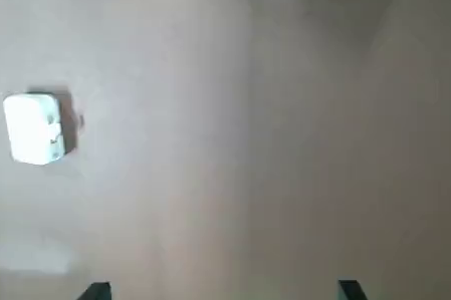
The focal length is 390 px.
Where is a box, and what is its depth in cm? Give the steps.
Location: (34, 127)
Edges: (30, 93), (38, 165)
Apparent size = √((38 − 30)² + (165 − 93)²) = 72 px
Actual size ≈ 11.5 cm
Distance = focal length × actual size / apparent size = 390 × 11.5 / 72 = 62.3 cm
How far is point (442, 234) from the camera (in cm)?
60.4
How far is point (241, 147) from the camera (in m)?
0.612
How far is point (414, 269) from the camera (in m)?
0.629
